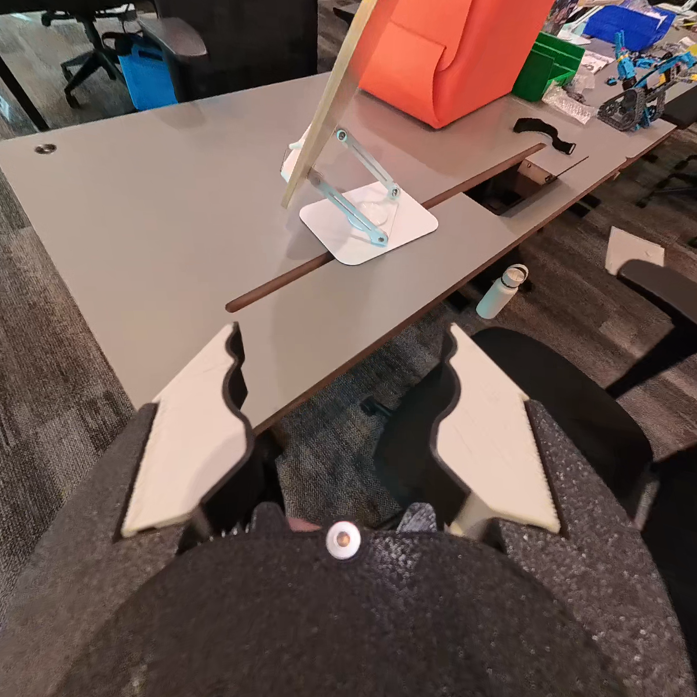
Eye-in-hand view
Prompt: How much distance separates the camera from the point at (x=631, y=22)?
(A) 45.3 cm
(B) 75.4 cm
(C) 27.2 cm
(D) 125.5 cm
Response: D

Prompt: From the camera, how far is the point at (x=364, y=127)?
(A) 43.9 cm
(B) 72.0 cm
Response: B

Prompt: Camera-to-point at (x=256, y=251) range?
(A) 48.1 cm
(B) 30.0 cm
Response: A

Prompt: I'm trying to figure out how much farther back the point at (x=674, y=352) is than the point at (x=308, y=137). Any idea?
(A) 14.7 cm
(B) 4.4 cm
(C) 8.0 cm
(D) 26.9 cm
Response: D

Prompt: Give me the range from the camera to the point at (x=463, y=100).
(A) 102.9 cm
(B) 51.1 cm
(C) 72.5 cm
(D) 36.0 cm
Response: C

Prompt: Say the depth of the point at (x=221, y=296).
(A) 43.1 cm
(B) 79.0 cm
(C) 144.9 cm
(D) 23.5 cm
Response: A

